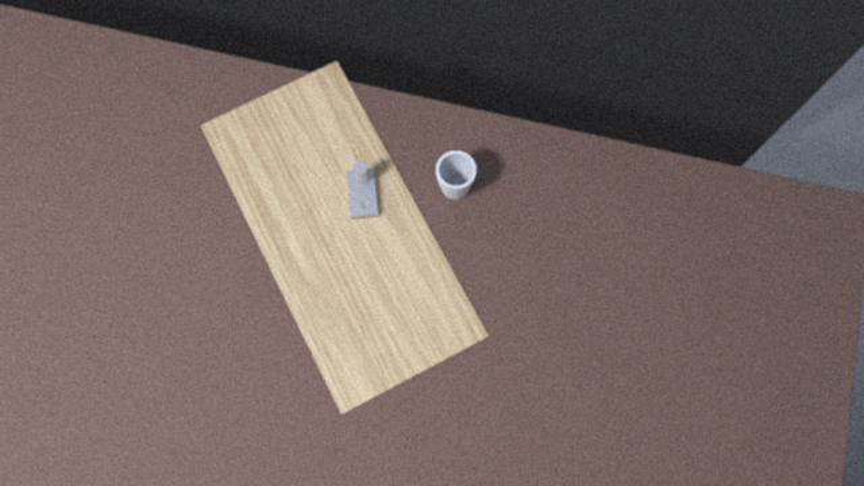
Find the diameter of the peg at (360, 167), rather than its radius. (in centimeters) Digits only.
2.1
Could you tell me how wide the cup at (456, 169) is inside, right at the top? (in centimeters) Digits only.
5.0
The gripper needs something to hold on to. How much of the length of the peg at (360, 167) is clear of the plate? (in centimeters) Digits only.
4.8
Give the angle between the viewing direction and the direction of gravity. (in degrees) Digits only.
16
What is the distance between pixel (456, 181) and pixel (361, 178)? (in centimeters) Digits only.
14.9
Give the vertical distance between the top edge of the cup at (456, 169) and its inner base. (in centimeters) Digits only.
7.3
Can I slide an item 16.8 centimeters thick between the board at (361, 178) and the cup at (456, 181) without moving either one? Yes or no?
No
